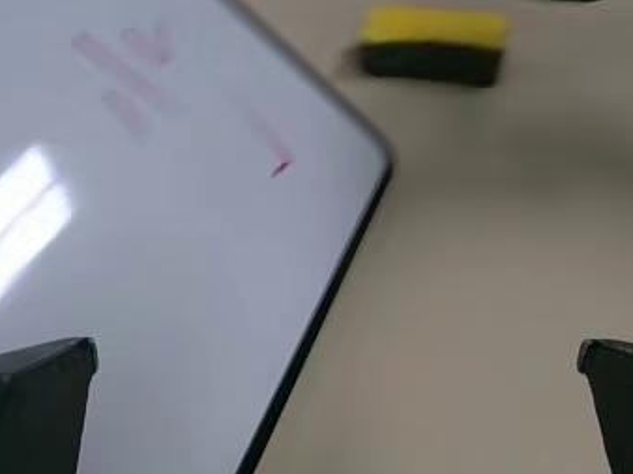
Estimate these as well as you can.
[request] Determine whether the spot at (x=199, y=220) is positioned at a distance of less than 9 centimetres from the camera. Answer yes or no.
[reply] no
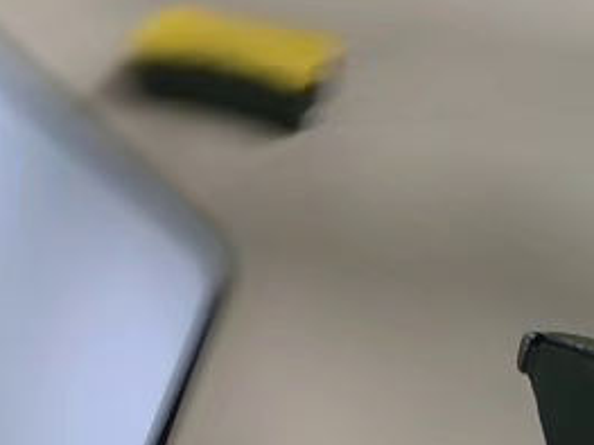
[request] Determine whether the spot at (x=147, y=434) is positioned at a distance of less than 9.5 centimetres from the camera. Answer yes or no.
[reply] no
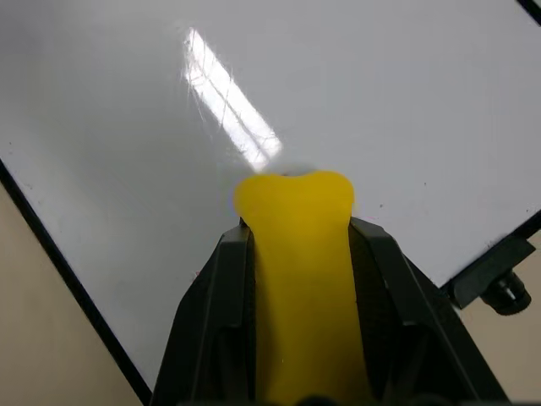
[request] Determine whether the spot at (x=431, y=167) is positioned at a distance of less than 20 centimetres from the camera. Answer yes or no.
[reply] yes
